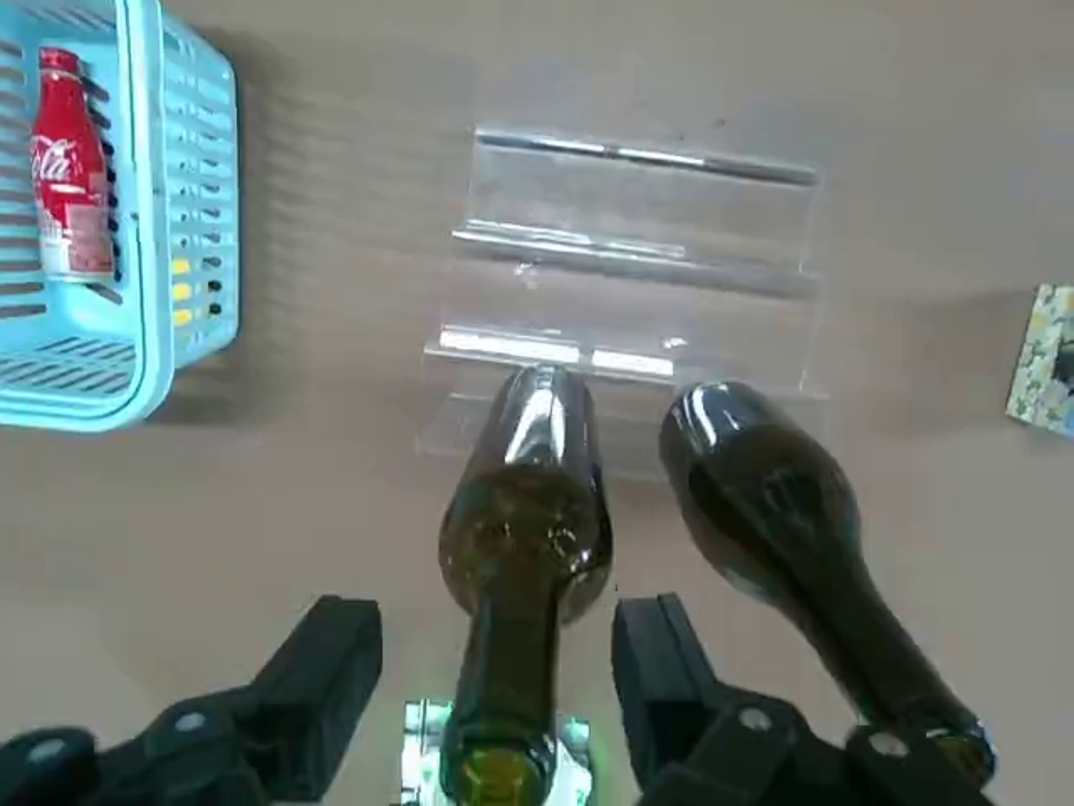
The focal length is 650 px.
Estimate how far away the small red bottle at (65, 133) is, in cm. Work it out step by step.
True size: about 18.3 cm
Opposite edges: (56, 50), (81, 280)
Apparent size = sqrt((81 - 56)^2 + (280 - 50)^2) = 231 px
Depth = focal length * true size / apparent size = 650 * 18.3 / 231 = 51.5 cm
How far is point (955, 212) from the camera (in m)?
0.552
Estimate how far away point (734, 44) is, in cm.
52.9
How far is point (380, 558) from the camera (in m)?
0.656
